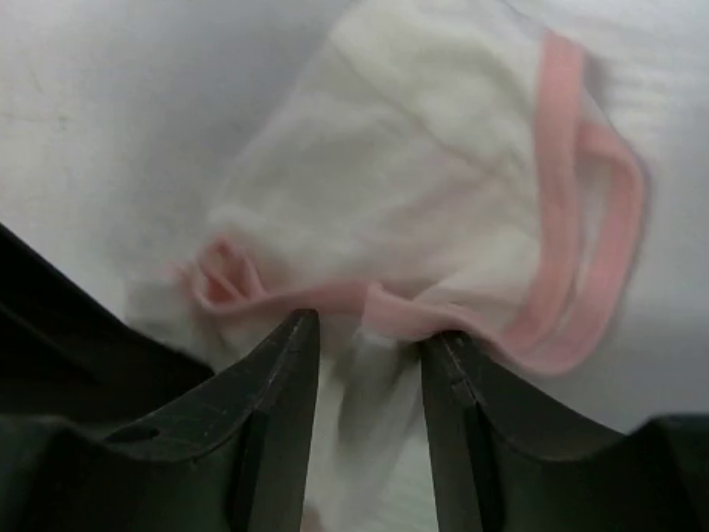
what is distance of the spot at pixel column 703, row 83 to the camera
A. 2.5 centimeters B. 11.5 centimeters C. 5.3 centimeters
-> B. 11.5 centimeters
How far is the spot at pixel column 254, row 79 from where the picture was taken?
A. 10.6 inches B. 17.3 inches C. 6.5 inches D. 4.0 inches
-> C. 6.5 inches
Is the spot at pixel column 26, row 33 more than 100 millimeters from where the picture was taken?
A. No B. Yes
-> B. Yes
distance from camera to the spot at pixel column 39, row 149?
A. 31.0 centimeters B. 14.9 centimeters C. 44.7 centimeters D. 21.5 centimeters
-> D. 21.5 centimeters
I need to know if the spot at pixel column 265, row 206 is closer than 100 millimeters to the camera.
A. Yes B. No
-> B. No
